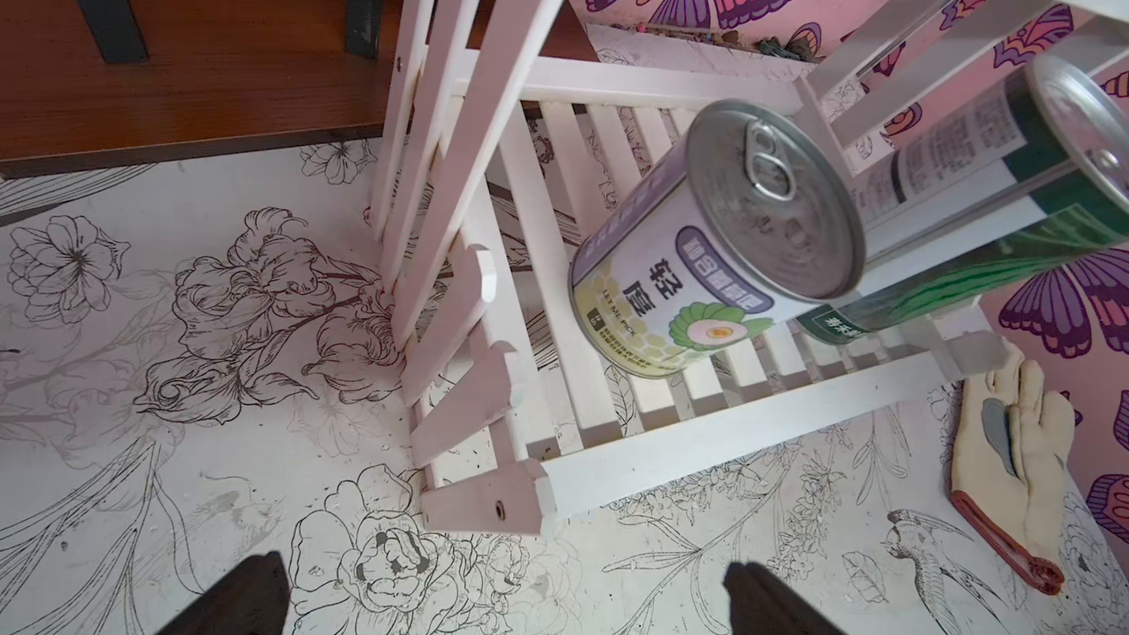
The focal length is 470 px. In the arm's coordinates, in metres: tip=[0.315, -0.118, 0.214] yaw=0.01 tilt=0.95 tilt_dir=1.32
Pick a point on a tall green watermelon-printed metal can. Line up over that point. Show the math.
Tall green watermelon-printed metal can: at (1037, 157)
Going straight down, the gripper lands at: (390, 563)
Error right in the picture ~ 0.184 m
Error up in the picture ~ 0.123 m
Picture right, in the arm's axes = (cos(yaw), sin(yaw)) = (cos(0.01), sin(0.01)) = (1.000, 0.010)
Picture up, in the arm's axes = (-sin(yaw), cos(yaw)) = (-0.010, 1.000)
Move = error right * picture right + error up * picture up = 0.184 * (1.000, 0.010) + 0.123 * (-0.010, 1.000) = (0.183, 0.125) m
Goal = tip + move = (0.315, -0.118) + (0.183, 0.125) = (0.498, 0.007) m
Distance to move = sqrt(0.183**2 + 0.125**2) = 0.222 m
Lined up before moving (within 0.02 m)? 0.222 >= 0.02, so no
